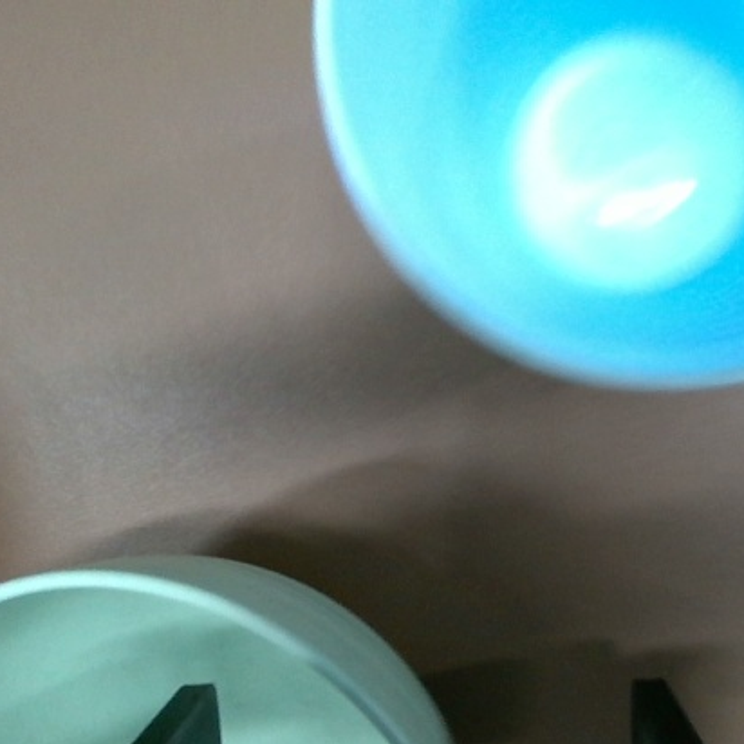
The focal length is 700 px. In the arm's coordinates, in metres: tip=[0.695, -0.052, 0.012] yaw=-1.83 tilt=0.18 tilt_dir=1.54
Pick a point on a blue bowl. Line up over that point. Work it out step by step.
Blue bowl: pixel (643, 194)
Spot straight below the gripper: (428, 690)
Offset right in the picture ≈ 0.049 m
Offset up in the picture ≈ 0.114 m
Picture right, in the arm's axes = (cos(yaw), sin(yaw)) = (cos(-1.83), sin(-1.83)) = (-0.256, -0.967)
Picture up, in the arm's axes = (-sin(yaw), cos(yaw)) = (0.967, -0.256)
Move = offset right × picture right + offset up × picture up = 0.049 × (-0.256, -0.967) + 0.114 × (0.967, -0.256) = (0.098, -0.077) m
Goal = tip + move = (0.695, -0.052) + (0.098, -0.077) = (0.793, -0.129) m
Length of the move = √(0.098² + (-0.077)²) = 0.125 m
Lined up to begin with (within 0.02 m)? 0.125 ≥ 0.02, so no
